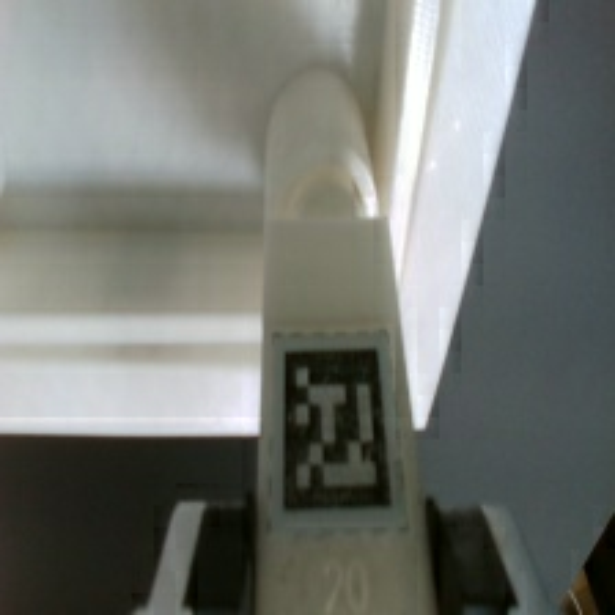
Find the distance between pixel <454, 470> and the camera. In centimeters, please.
23.1 centimeters
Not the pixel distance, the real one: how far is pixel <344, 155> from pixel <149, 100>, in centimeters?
6.7 centimeters
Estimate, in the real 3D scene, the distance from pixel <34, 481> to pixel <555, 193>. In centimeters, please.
24.0 centimeters
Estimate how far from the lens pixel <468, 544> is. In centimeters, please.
7.7 centimeters
